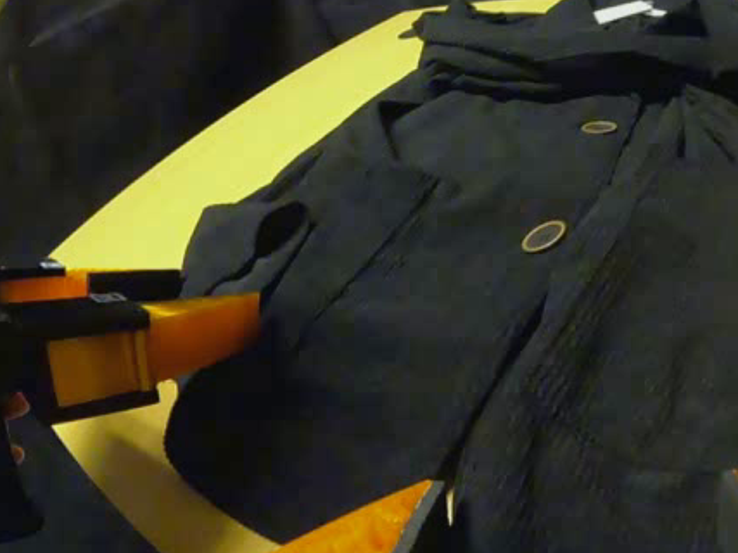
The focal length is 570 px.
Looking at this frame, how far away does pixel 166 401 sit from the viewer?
261mm

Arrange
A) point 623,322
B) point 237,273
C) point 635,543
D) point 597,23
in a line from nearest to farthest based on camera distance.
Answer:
point 635,543, point 623,322, point 237,273, point 597,23

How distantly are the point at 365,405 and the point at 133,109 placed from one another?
31.92 inches

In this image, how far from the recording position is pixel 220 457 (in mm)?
216

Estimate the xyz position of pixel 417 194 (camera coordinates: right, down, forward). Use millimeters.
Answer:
(25, -49, 300)

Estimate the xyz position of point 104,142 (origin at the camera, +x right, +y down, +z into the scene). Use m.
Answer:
(-0.432, -0.228, 0.802)

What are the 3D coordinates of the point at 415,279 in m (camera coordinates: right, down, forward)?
(0.021, 0.001, 0.252)

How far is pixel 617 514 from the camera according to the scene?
13.5 centimetres

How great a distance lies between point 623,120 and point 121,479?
350 mm

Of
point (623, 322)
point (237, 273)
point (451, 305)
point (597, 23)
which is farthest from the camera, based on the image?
point (597, 23)

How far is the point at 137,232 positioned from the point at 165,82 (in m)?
0.521

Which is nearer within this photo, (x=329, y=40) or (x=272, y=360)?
(x=272, y=360)

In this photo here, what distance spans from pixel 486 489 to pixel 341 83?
20.80 inches

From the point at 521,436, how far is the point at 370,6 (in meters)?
1.049

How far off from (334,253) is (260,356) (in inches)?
2.83

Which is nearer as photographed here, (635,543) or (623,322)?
(635,543)

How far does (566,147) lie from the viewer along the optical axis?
0.978 ft

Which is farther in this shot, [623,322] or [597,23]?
[597,23]

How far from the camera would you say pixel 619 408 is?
6.20 inches

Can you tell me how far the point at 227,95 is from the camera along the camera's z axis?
965 mm

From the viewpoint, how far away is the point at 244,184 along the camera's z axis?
1.470ft

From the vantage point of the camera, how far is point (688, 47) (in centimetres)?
28.7

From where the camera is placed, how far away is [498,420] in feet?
0.552
